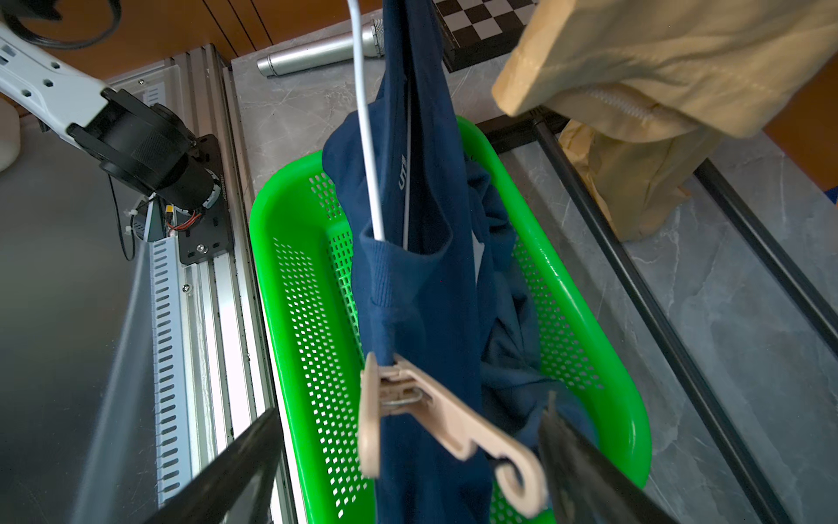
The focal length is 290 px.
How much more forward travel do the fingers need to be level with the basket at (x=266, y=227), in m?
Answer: 0.223m
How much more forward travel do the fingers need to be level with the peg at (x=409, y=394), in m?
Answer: 0.008m
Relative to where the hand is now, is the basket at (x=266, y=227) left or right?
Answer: left
